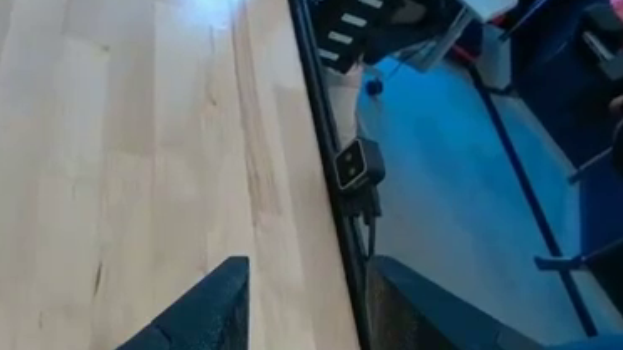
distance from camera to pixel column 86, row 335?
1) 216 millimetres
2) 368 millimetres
2
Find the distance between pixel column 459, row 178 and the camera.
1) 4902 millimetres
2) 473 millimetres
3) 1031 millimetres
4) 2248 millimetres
4
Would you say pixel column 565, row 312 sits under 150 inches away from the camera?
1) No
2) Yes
2
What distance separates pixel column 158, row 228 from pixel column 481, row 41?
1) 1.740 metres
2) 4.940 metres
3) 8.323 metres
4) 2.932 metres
4
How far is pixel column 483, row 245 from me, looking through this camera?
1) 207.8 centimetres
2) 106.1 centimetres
1
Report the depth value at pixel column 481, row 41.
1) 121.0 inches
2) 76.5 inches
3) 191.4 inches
1
